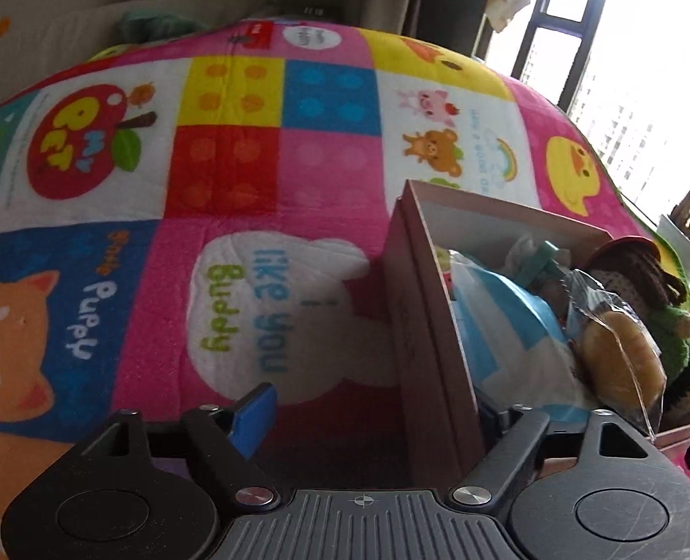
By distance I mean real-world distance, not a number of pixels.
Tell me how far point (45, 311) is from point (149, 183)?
0.144m

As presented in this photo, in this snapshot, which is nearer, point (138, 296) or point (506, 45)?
point (138, 296)

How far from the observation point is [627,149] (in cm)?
171.2

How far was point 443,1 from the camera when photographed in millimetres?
716

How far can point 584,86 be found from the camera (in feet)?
6.328

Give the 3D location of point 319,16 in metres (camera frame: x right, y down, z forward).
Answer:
(-0.075, -0.690, 0.784)

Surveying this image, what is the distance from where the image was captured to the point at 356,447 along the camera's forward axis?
165 millimetres

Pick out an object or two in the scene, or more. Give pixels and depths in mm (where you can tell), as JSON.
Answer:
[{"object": "knitted doll", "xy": [658, 290]}, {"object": "blue-and-white bag", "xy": [504, 330], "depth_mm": 152}, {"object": "colourful play mat", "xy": [243, 182], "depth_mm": 304}, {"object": "wrapped bun", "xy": [617, 348], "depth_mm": 124}, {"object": "pink box", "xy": [430, 330], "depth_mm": 155}]

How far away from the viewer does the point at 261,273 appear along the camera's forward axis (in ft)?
0.805

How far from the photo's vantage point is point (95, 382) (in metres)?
0.161

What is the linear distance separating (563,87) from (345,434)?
2858mm

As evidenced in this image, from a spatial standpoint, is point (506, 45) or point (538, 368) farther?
point (506, 45)

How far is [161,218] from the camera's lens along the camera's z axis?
277mm

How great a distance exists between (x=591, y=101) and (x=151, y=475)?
2830mm

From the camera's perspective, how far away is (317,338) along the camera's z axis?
21.2 centimetres

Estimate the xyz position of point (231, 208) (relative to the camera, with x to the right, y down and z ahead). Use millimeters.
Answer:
(-95, -60, 298)

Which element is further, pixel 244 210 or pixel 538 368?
pixel 244 210

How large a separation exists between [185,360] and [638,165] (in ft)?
8.208
